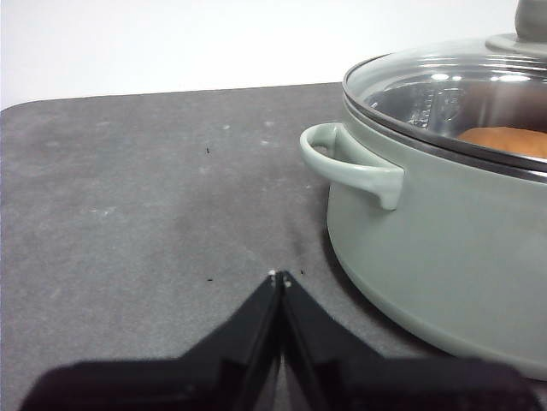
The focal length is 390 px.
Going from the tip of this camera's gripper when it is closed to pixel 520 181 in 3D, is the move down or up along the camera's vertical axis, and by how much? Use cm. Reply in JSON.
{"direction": "up", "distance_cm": 3.7}

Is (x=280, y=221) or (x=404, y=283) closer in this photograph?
(x=404, y=283)

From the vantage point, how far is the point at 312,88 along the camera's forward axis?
2.364ft

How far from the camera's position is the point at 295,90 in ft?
2.354

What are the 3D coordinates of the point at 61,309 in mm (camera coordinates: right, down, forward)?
(-158, 75, 282)

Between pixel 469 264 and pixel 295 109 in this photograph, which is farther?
pixel 295 109

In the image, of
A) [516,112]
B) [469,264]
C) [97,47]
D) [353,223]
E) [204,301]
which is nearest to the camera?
[469,264]

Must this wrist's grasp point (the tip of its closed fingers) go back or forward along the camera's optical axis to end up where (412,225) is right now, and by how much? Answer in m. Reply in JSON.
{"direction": "forward", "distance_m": 0.071}

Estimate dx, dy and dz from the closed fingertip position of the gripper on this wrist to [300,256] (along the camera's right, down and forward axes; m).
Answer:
(0.018, 0.016, 0.196)

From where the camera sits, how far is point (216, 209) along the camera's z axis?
0.390 meters

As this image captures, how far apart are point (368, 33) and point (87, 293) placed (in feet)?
2.170

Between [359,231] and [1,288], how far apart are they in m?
0.276

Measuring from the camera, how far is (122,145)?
52.3 cm

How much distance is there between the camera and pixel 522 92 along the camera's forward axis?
0.313m

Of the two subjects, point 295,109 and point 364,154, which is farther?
point 295,109

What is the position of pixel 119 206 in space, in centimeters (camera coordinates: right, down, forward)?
(-16.3, 0.1, 39.6)

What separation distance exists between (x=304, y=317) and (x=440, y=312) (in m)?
0.145

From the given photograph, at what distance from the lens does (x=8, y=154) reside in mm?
503

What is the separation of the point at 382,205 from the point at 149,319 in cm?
18.0

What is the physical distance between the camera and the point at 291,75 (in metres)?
0.747

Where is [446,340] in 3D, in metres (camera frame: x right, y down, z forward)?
(0.093, 0.075, 0.219)

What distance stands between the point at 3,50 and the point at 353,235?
2.293ft

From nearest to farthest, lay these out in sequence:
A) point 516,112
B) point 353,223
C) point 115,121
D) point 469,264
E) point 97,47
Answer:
point 469,264 < point 353,223 < point 516,112 < point 115,121 < point 97,47

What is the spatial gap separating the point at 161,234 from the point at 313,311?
282mm

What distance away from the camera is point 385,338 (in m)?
0.257

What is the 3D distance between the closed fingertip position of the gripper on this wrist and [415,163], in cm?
10.0

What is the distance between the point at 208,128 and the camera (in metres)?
0.572
